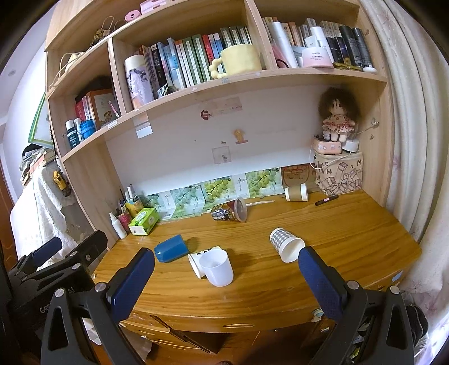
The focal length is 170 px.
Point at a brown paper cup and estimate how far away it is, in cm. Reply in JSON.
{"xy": [297, 192], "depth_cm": 60.1}
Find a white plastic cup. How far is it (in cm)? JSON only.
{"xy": [217, 267], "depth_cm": 34.8}
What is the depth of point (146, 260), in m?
0.096
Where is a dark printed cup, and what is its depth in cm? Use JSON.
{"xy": [231, 211], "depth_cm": 57.7}
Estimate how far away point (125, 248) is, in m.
0.613
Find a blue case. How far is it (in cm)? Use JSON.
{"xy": [170, 248], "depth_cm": 48.8}
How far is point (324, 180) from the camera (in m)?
0.598
